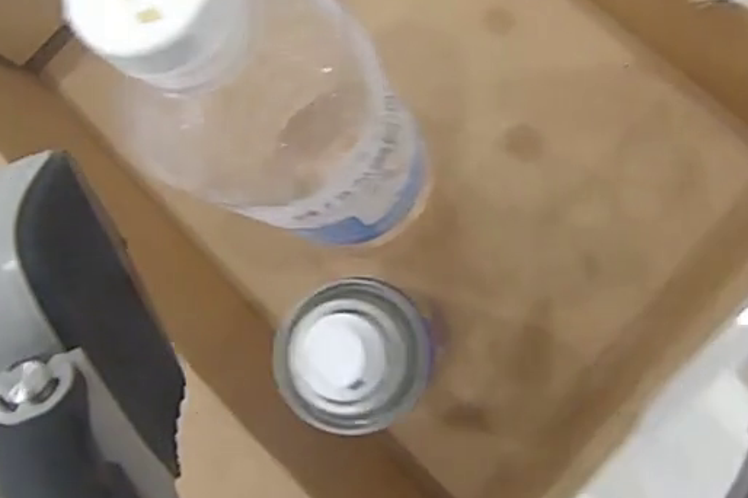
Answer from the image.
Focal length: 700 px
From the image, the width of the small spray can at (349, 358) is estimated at 4.5 centimetres.
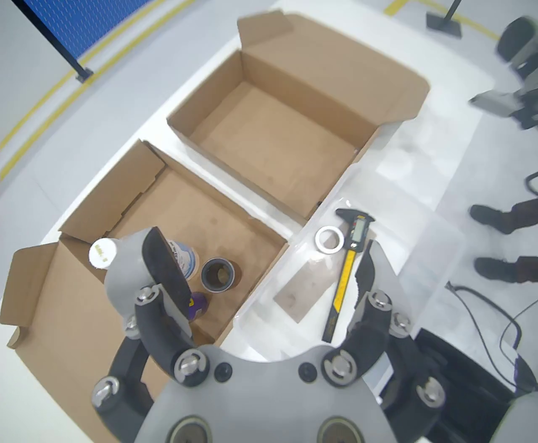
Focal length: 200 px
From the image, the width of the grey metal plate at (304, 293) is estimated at 5.8 centimetres.
